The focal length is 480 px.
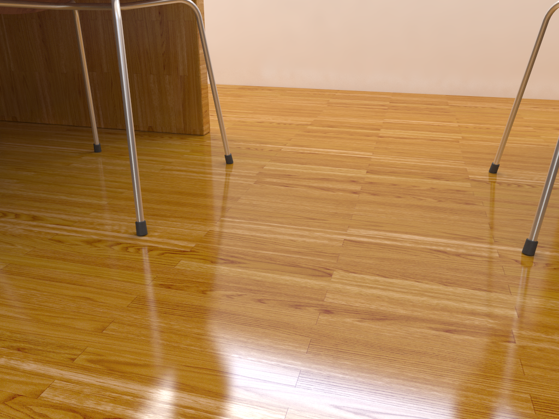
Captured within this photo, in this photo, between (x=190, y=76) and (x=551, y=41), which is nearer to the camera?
(x=190, y=76)

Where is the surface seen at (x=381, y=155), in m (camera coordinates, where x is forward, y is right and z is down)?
(1.23, 0.26, -0.14)

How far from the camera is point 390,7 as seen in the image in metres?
2.01

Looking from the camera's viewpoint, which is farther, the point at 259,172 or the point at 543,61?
the point at 543,61

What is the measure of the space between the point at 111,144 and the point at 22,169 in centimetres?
26

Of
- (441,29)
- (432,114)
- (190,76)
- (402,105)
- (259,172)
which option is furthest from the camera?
(441,29)

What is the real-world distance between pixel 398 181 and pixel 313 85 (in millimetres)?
1280

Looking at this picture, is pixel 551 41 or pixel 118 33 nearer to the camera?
pixel 118 33

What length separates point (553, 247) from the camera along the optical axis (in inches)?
30.0

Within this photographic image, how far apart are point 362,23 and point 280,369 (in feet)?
6.12

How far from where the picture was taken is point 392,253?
0.74m

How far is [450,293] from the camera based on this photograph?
2.10 ft

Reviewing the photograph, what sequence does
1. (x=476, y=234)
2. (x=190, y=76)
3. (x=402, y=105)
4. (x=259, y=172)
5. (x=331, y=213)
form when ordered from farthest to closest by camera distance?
(x=402, y=105), (x=190, y=76), (x=259, y=172), (x=331, y=213), (x=476, y=234)

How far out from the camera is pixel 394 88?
2130mm

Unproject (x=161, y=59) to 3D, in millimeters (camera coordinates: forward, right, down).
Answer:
(1351, -330, -420)

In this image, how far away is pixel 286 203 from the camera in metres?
0.93

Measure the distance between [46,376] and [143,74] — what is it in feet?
3.48

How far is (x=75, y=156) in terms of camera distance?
1210 millimetres

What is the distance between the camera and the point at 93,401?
46 cm

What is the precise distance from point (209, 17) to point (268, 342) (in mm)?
1999

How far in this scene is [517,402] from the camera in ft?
1.52

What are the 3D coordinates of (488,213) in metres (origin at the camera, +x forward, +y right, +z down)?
(0.89, 0.38, 0.01)

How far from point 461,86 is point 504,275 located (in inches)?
61.9
